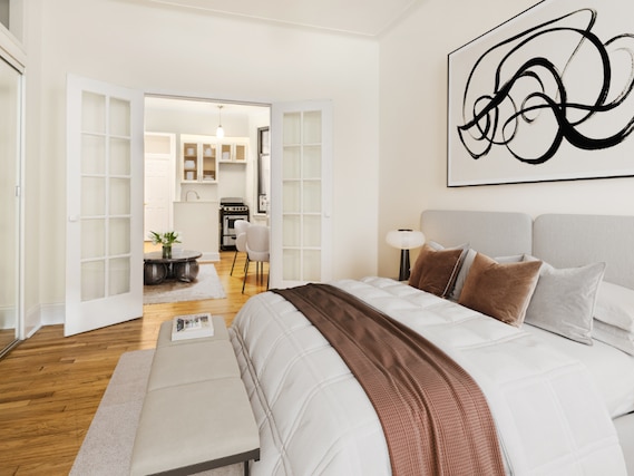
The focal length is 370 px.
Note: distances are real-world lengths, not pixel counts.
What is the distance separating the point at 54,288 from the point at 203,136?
5292mm

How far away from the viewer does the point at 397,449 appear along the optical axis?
1.03 meters

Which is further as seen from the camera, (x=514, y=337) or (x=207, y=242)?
(x=207, y=242)

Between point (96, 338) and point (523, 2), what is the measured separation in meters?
4.07

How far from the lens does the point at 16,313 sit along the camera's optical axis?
9.28 ft

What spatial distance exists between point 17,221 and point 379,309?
2.90 m

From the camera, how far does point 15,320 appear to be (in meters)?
2.82

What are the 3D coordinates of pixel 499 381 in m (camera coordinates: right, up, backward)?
(0.60, -0.48, -1.24)

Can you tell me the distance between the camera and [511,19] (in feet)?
8.26

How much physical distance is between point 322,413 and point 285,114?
12.0 feet

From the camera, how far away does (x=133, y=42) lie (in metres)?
3.54

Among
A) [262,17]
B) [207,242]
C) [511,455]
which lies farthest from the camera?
[207,242]

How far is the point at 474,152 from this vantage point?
9.47 feet

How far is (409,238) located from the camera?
10.3 ft

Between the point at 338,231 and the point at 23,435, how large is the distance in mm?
3290

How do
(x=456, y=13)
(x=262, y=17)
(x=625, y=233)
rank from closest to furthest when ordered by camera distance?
(x=625, y=233) → (x=456, y=13) → (x=262, y=17)

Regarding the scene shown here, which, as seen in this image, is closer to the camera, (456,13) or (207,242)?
(456,13)

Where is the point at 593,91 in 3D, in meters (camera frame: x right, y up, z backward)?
(1.51, 0.80, -2.06)

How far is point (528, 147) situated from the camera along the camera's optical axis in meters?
2.43

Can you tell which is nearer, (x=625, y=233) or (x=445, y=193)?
(x=625, y=233)

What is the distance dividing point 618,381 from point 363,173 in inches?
129

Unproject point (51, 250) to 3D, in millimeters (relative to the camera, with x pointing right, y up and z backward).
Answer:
(-2495, -116, -3344)

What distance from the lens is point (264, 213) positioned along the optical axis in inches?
302
